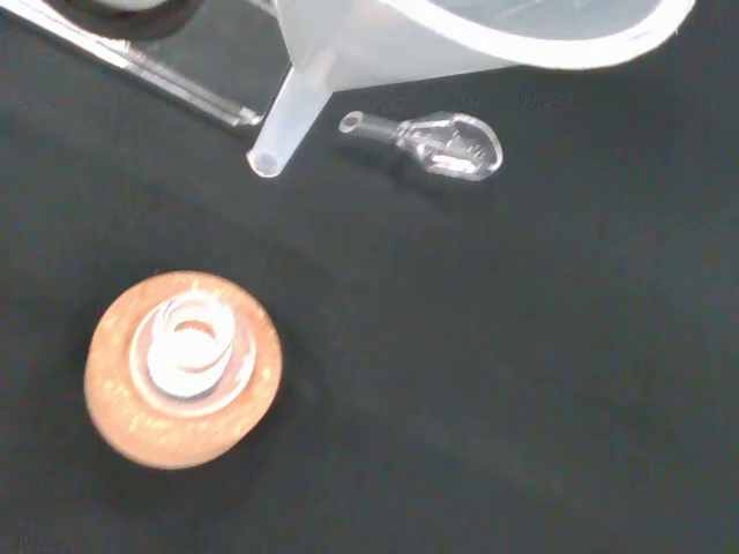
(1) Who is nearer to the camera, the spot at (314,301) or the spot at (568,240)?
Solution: Weighing the spot at (314,301) against the spot at (568,240) for camera distance, the nearer is the spot at (314,301).
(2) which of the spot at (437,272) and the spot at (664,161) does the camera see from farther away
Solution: For the spot at (437,272) versus the spot at (664,161), the deeper object is the spot at (664,161).
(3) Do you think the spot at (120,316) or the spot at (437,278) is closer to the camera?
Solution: Of the spot at (120,316) and the spot at (437,278), the lower depth value goes to the spot at (120,316).
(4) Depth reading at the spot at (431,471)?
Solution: Along the camera's viewing axis, the spot at (431,471) is 36 centimeters out.
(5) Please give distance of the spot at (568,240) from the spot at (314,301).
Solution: Measured in 3D, the distance from the spot at (568,240) to the spot at (314,301) is 19 centimeters.
